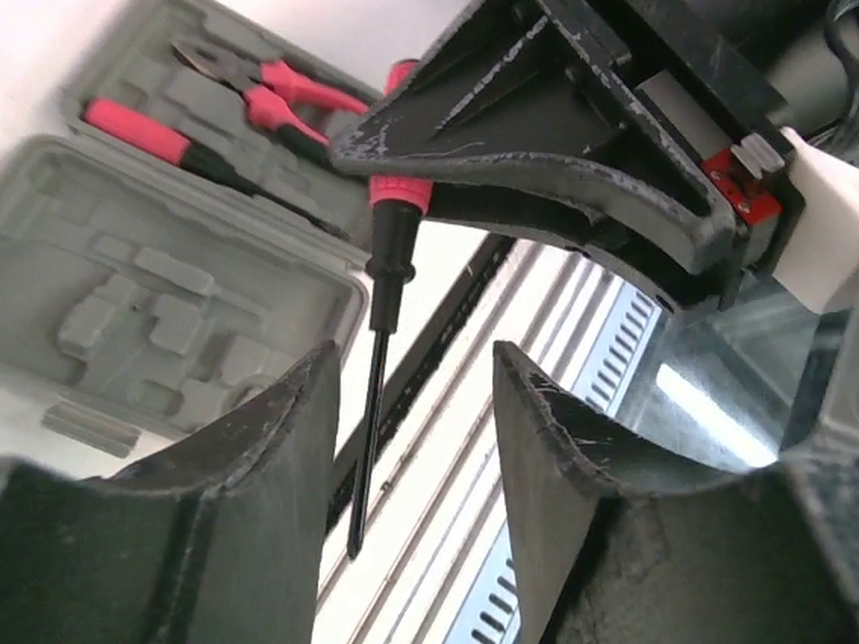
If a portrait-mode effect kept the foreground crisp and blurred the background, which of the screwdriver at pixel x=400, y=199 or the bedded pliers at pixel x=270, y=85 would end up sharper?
The screwdriver
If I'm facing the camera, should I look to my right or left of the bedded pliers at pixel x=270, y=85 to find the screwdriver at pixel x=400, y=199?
Left
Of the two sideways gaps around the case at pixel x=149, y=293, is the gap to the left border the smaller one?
Yes
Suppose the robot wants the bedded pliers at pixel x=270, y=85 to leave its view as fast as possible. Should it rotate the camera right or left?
Right
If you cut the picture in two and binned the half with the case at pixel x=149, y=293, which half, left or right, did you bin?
Left
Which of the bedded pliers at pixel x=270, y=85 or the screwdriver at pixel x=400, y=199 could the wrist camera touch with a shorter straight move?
The screwdriver
